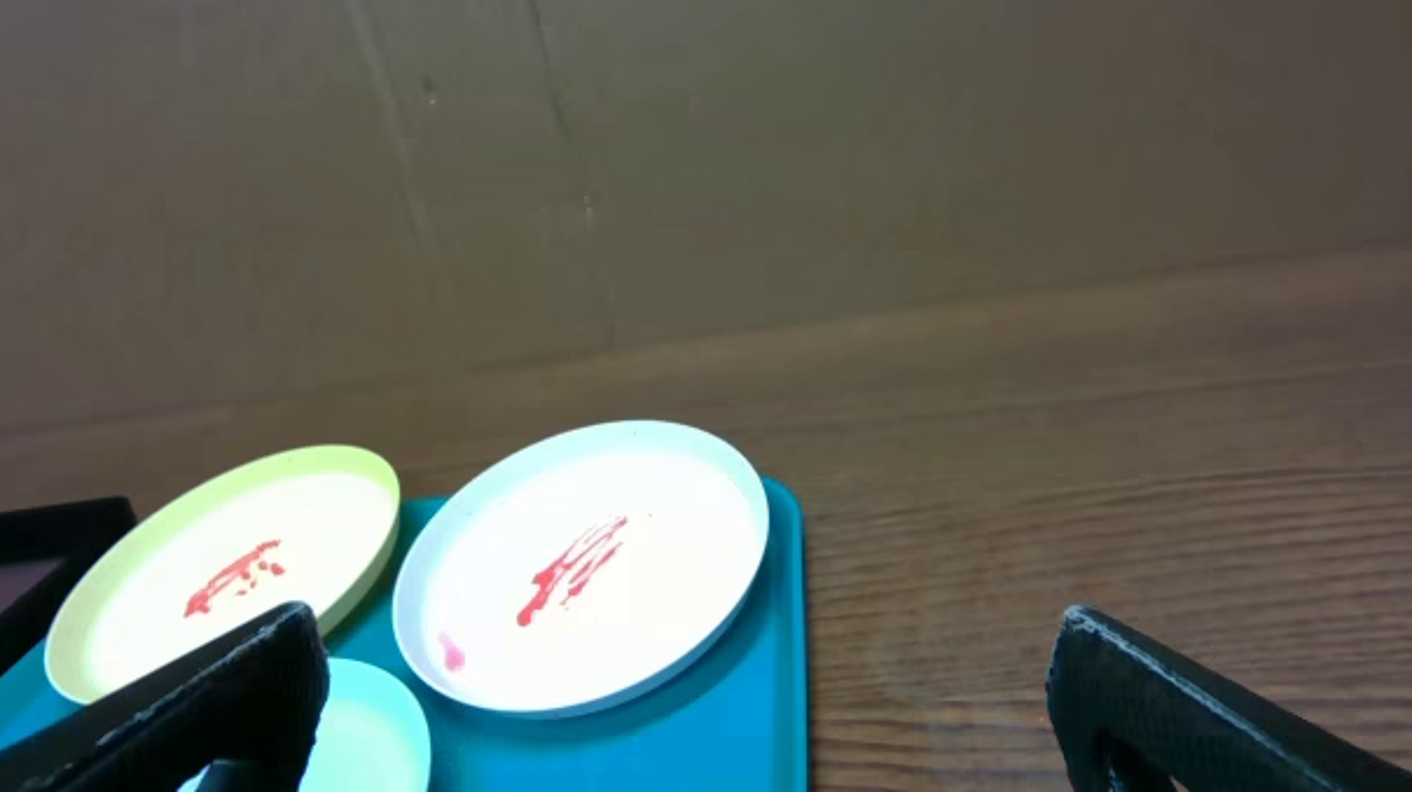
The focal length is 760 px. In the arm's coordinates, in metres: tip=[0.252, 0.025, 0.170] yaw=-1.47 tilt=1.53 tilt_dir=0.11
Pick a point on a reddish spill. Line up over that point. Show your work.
Reddish spill: at (587, 550)
Going straight down, the gripper lands: below the picture
Error right in the picture ~ -0.085 m
Error up in the picture ~ 0.235 m
Picture right, in the arm's axes = (cos(yaw), sin(yaw)) = (cos(-1.47), sin(-1.47)) = (0.101, -0.995)
Picture up, in the arm's axes = (-sin(yaw), cos(yaw)) = (0.995, 0.101)
Move = error right * picture right + error up * picture up = -0.085 * (0.101, -0.995) + 0.235 * (0.995, 0.101) = (0.225, 0.108) m
New position = tip + move = (0.252, 0.025) + (0.225, 0.108) = (0.477, 0.133) m
Length of the move = sqrt(0.225**2 + 0.108**2) = 0.250 m
Already lined up (within 0.02 m)? 0.250 >= 0.02, so no
